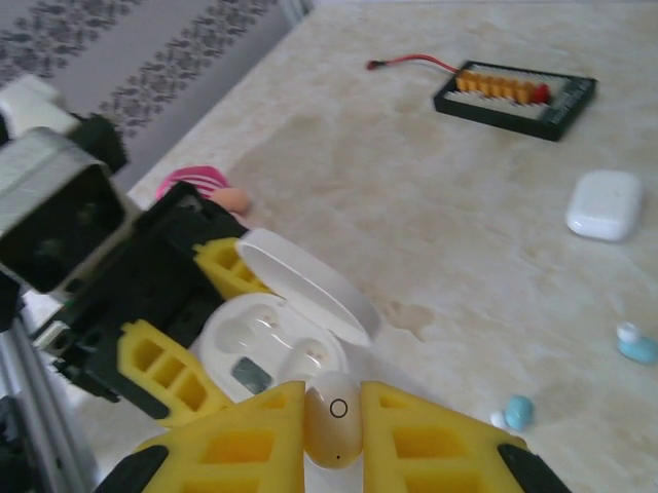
* **farther-by the point at 301,219 vs the point at 529,321:** 156 mm
* **range to the point at 160,85:** 666 mm
* **farther target (the point at 620,157, the point at 185,135):** The point at 185,135
